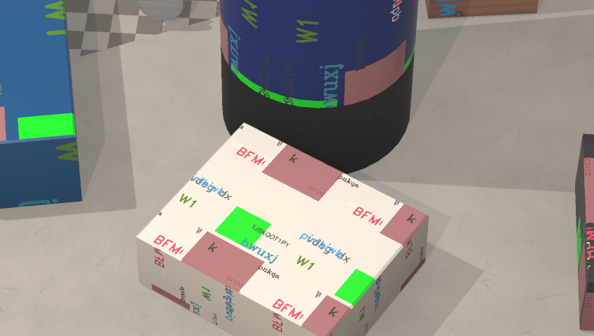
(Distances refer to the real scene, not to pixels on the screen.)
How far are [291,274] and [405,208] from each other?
0.173 ft

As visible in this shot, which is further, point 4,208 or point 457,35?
point 457,35

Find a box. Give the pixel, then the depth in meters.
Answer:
(281, 243), 0.787 meters

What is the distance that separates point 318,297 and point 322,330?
1.4 cm

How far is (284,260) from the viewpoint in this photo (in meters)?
0.782

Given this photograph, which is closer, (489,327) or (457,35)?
(489,327)

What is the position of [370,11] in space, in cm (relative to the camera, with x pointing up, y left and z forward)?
(5.7, -2.7, 78.4)

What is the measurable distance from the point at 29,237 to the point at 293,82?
0.386 feet

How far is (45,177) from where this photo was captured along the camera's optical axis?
0.823 metres

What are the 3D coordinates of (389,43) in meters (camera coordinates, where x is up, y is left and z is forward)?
(0.046, -0.034, 0.805)

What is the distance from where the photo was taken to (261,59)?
806 millimetres

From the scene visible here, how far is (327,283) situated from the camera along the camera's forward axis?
0.775 metres

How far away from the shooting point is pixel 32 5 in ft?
2.799

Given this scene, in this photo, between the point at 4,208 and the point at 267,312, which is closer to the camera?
the point at 267,312

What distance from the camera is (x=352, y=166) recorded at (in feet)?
2.773

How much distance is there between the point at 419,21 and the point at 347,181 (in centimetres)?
12.2

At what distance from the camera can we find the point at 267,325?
775mm

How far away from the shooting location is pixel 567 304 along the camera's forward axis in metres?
0.805
